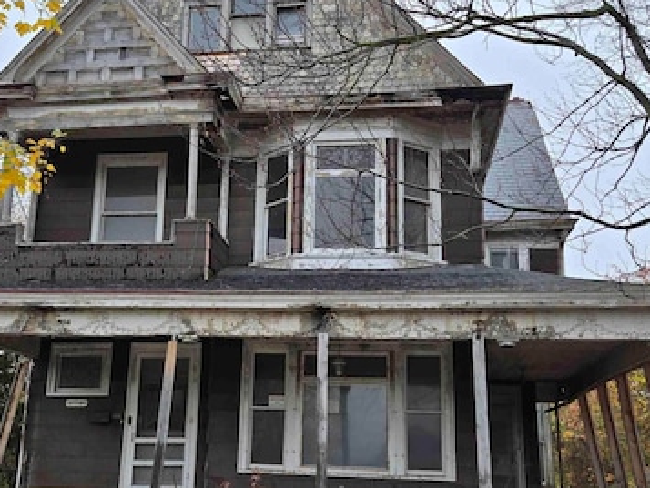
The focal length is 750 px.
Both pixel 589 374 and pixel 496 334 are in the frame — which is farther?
pixel 589 374

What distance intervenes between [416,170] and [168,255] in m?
4.36

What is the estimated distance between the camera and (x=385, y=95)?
12.2 metres

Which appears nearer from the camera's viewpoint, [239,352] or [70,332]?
[70,332]

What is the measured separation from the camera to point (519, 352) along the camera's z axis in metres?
11.2

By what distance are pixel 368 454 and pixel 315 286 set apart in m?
2.94

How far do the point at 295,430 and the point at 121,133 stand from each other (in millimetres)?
5744

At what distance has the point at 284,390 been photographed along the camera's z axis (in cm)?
1153

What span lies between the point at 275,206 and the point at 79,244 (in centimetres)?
330

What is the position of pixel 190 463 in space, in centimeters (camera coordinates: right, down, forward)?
(-210, 341, 1135)

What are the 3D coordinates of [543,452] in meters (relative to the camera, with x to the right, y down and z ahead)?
(5.95, 5.72, 20.76)

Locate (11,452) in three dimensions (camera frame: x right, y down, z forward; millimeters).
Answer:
(-6753, 4489, 15456)

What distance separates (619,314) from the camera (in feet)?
30.9

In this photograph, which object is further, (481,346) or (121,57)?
(121,57)

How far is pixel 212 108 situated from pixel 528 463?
804cm

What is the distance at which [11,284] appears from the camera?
11293 mm

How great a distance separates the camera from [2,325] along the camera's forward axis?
32.6 ft

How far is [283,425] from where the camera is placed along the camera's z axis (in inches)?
449

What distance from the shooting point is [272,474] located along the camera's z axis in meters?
11.1

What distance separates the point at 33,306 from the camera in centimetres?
984

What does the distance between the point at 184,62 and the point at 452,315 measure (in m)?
5.92
